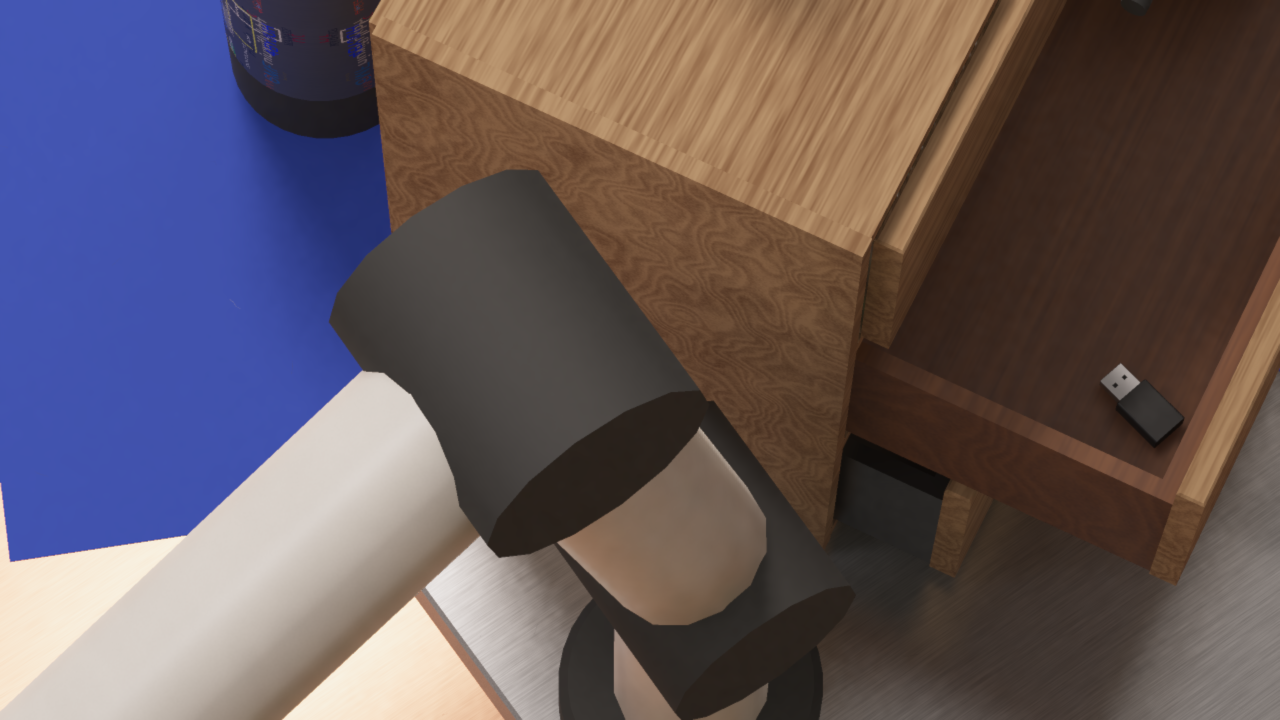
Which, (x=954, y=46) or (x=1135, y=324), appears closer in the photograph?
(x=954, y=46)

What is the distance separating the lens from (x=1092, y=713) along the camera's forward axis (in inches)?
76.91

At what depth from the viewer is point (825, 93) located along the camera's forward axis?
5.567 feet

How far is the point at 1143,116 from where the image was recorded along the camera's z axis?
6.322 feet

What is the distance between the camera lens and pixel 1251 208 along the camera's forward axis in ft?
6.27

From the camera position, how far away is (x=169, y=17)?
207.2 centimetres

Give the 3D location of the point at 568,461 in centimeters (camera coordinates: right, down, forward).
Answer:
(-2.2, 3.2, 142.3)

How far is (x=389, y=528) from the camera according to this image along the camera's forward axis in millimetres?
1445

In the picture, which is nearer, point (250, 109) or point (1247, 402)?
point (1247, 402)

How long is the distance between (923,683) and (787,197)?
34.8cm

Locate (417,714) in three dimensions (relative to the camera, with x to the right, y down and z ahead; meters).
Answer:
(-0.129, 0.205, 2.631)

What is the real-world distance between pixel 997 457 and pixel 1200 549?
0.19 m

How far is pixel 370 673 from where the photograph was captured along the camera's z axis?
264.0cm

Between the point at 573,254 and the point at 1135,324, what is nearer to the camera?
the point at 573,254

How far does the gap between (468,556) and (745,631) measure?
0.28 metres

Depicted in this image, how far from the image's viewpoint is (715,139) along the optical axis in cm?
168.9

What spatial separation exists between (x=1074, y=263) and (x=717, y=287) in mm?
205
